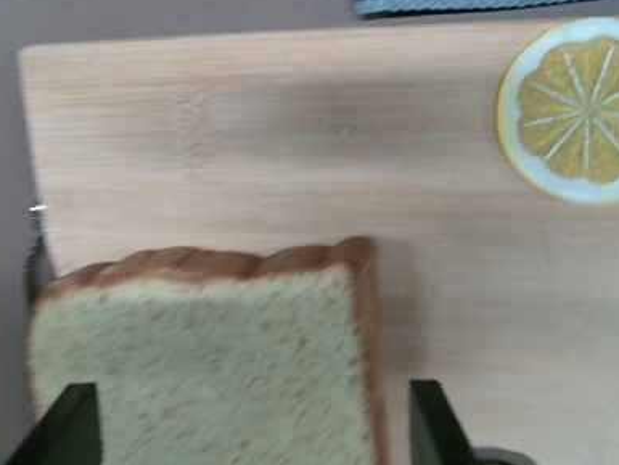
Q1. Need to know: does aligning with the cutting board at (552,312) require a leftward move of the jaws?
A1. No.

Q2. So how far away from us is the lemon slice in this picture? Roughly is fine.
A2. Close to 19 centimeters.

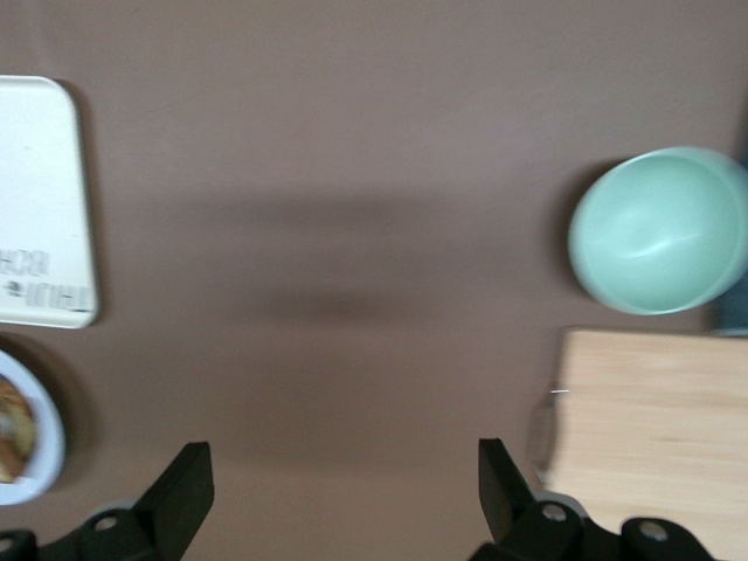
Q3. Need to know: does aligning with the cutting board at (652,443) require a leftward move of the jaws?
A3. No.

Q4. So how far away from us is the cutting board in this picture? Roughly is fine.
A4. Close to 44 centimeters.

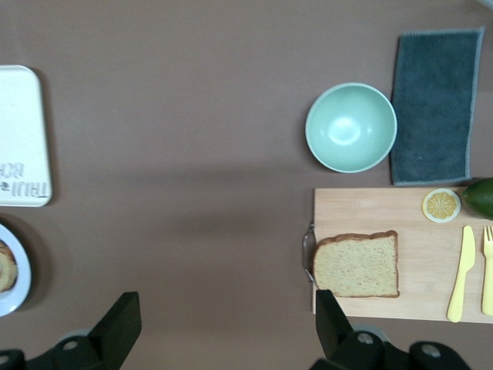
Q5. Need to know: does aligning with the cutting board at (362,211) require a leftward move of the jaws?
A5. No.

Q6. So how far away from us is the cutting board at (362,211) in this picture? Roughly is fine.
A6. Close to 51 centimeters.

